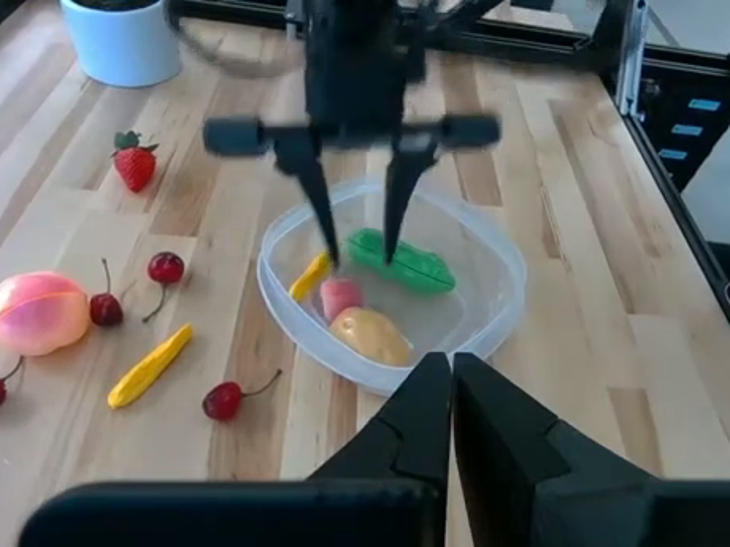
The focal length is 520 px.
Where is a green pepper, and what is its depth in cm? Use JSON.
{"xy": [407, 263], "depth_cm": 39.2}
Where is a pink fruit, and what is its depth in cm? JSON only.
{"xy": [340, 297], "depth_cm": 37.4}
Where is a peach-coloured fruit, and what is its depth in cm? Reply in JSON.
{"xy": [37, 309], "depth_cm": 30.7}
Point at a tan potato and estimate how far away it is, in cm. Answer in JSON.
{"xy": [373, 335], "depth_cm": 34.9}
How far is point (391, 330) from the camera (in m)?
0.355
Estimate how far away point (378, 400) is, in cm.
34.6
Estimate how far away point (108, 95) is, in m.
0.512
